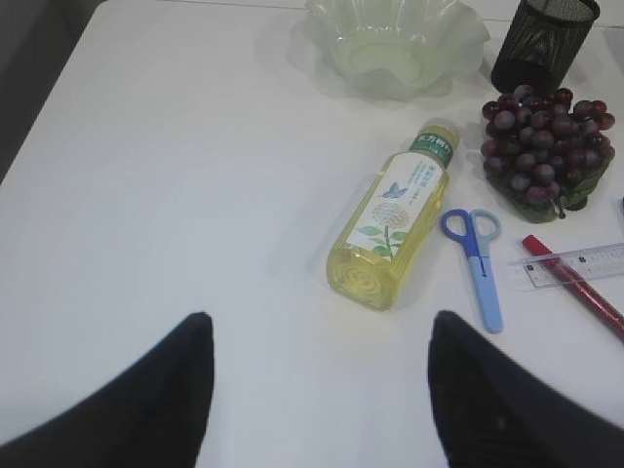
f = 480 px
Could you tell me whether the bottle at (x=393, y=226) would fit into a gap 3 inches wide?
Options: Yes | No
Yes
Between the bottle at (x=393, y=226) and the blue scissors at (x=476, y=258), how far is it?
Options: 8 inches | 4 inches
4 inches
